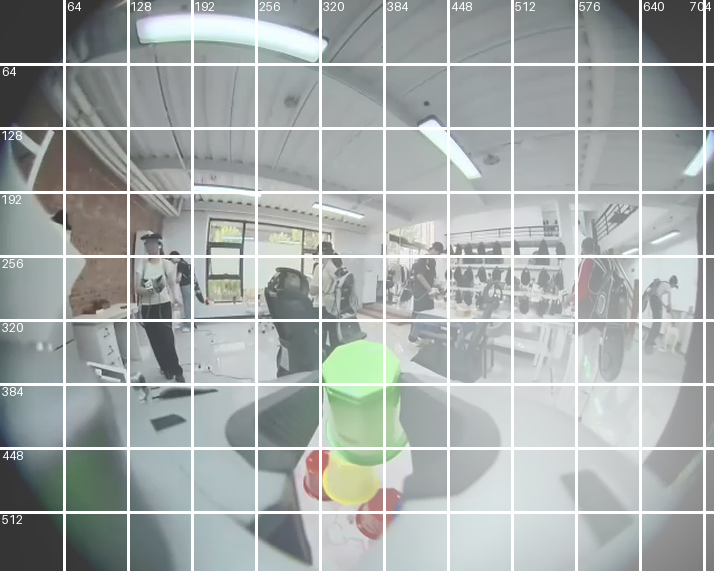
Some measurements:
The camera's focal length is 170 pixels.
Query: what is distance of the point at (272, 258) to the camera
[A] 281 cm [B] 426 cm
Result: B
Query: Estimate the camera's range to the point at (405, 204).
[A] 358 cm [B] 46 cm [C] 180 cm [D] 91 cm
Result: A
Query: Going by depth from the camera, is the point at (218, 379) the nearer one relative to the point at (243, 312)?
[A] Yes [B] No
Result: A
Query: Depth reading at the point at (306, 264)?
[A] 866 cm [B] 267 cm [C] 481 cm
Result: C
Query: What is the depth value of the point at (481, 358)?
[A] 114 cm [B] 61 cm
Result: A
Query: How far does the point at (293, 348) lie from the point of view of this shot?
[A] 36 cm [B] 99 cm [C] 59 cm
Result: B
